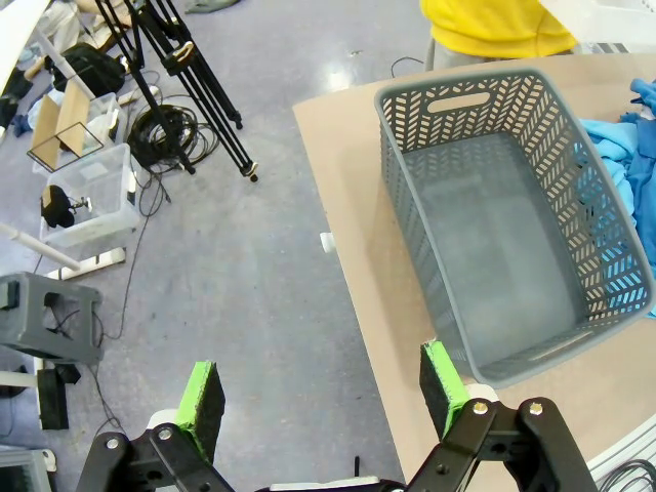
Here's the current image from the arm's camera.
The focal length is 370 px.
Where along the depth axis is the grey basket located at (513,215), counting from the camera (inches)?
about 17 in
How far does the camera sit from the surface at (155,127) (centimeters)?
about 167 cm
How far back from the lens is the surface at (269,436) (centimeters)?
about 117 cm
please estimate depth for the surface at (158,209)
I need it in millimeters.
about 1507 mm
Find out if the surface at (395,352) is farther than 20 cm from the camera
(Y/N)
Y
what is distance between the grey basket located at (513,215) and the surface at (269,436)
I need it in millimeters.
about 1112 mm
